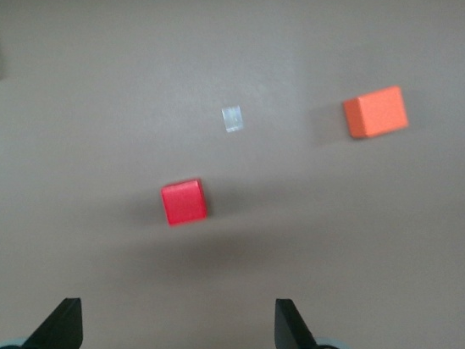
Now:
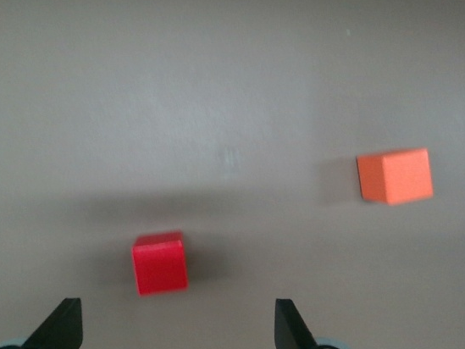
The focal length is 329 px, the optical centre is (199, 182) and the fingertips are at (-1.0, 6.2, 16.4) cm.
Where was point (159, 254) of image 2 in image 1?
[181, 192]
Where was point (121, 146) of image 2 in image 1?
[146, 114]
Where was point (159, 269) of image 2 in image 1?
[183, 204]
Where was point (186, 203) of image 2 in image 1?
[202, 155]
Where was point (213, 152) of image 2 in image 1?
[219, 111]
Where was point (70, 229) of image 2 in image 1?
[114, 183]
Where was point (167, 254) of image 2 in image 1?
[187, 192]
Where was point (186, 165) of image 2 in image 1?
[198, 124]
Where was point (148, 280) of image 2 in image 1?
[175, 214]
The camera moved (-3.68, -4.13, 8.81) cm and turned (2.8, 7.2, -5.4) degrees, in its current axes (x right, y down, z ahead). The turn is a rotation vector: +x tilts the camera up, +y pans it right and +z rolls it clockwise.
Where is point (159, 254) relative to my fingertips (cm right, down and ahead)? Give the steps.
Match in image 1: (181, 192)
Lens distortion: small
Corrected for the turn = (181, 192) rotated by (-2.8, -7.2, 5.4) degrees = (137, 205)
Shift in y = 205 - 254 = -49 px
Pixels from centre = 205 - 182 = 23 px
Depth = (focal length · move down - pixels from centre · move ahead) / shift = (329 · (-4.13) - 23 · 8.81) / (-49) = (-1358.77 - 202.63) / (-49) = -1561.4 / (-49) = 31.9 cm
Right of the camera = (x - centre x) · depth / focal length = (159 - 199) · 31.9 / 329 = -3.9 cm
Down from the camera = (y - centre y) · depth / focal length = (254 - 182) · 31.9 / 329 = 7.0 cm
From the fingertips = (right, down, depth) - fingertips = (-3.9, 7.0, 31.9) - (-1.0, 6.2, 16.4) = (-2.9, 0.8, 15.5) cm
Between the fingers? no
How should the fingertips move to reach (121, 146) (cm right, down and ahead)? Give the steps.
Match in image 1: (146, 114)
Lens distortion: small
Corrected for the turn = (146, 114) rotated by (-2.8, -7.2, 5.4) degrees = (109, 122)
Shift in y = 122 - 146 = -24 px
Pixels from centre = 122 - 182 = -60 px
Depth = (focal length · move down - pixels from centre · move ahead) / shift = (329 · (-4.13) - (-60) · 8.81) / (-24) = (-1358.77 - (-528.6)) / (-24) = -830.17 / (-24) = 34.6 cm
Right of the camera = (x - centre x) · depth / focal length = (121 - 199) · 34.6 / 329 = -8.2 cm
Down from the camera = (y - centre y) · depth / focal length = (146 - 182) · 34.6 / 329 = -3.8 cm
From the fingertips = (right, down, depth) - fingertips = (-8.2, -3.8, 34.6) - (-1.0, 6.2, 16.4) = (-7.2, -10.0, 18.2) cm
Between the fingers? no
